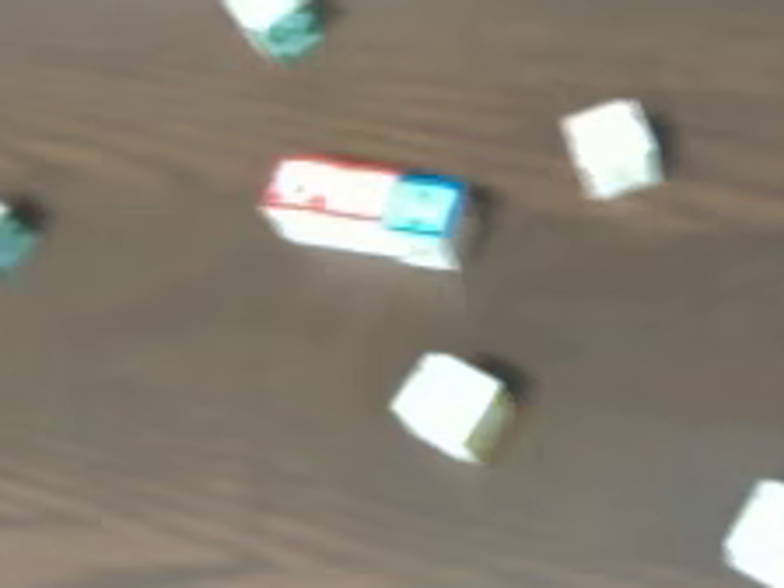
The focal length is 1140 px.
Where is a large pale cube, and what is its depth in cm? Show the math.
Position in the image: (607, 131)
Edges: (600, 108), (627, 191)
Apparent span = √((627 − 600)² + (191 − 108)²) = 87 px
Actual span ≈ 4.0 cm
Distance from the camera = focal length × actual span ÷ apparent span = 1140 × 4.0 ÷ 87 = 52.4 cm
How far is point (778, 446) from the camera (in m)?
0.459
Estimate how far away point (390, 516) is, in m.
0.477
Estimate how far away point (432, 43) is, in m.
0.598
